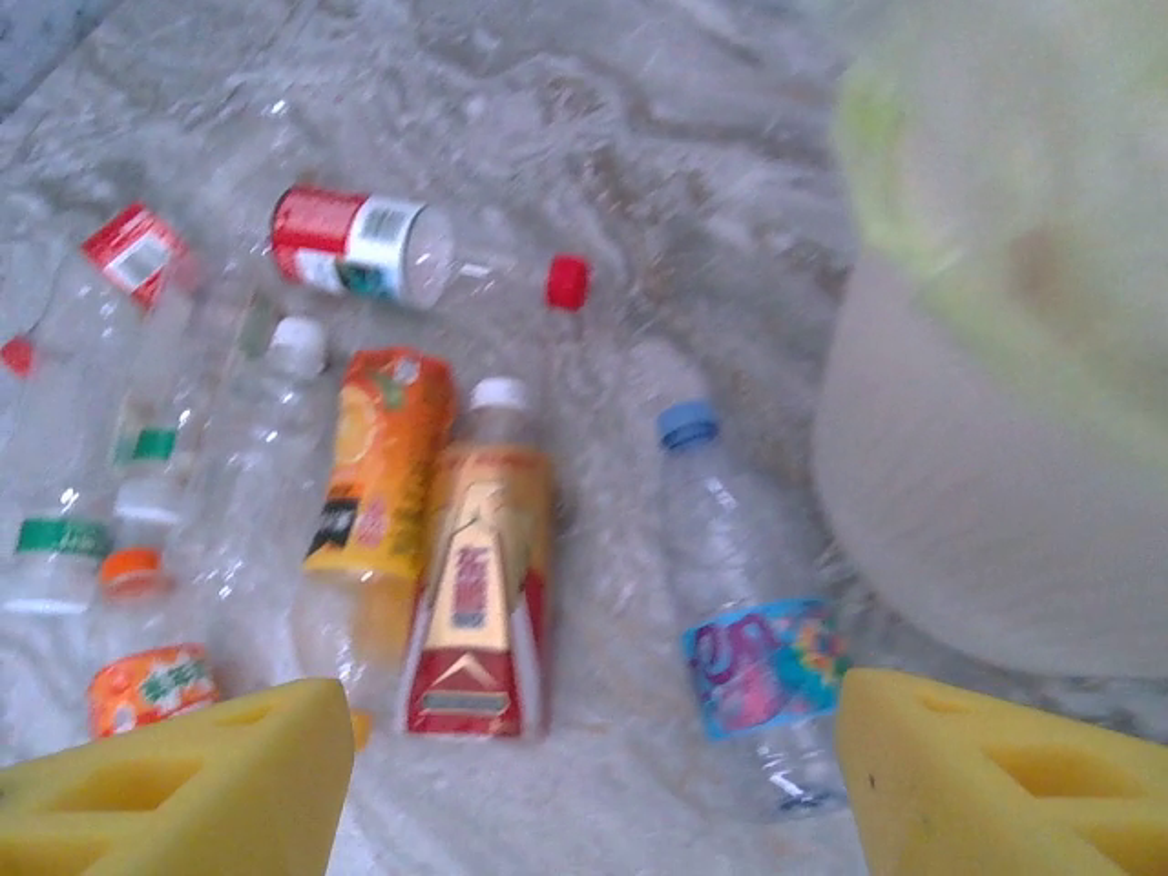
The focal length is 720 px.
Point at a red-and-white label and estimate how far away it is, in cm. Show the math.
Position in the image: (132, 250)
Edges: (111, 281), (162, 222)
Apparent size = √((162 - 111)² + (281 - 222)²) = 78 px
Real size ≈ 4.8 cm
Depth = focal length · real size / apparent size = 720 · 4.8 / 78 = 44.3 cm
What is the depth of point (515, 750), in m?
0.357
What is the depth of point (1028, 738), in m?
0.071
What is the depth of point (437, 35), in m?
0.559
